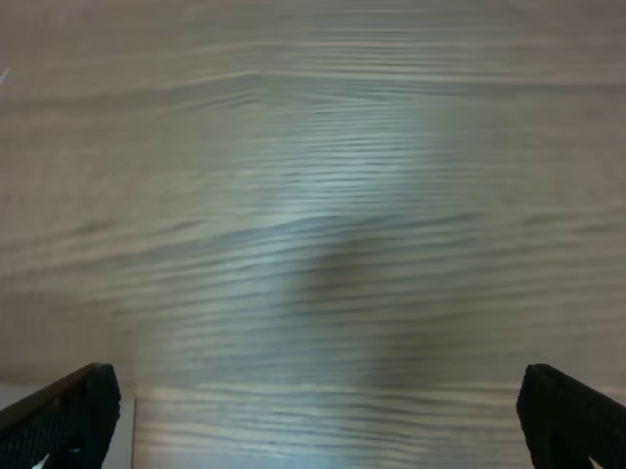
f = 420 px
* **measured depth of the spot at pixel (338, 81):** 29.0 cm
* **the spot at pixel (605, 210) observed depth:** 28.0 cm
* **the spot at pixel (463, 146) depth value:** 28.5 cm
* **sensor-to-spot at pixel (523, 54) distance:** 27.9 cm
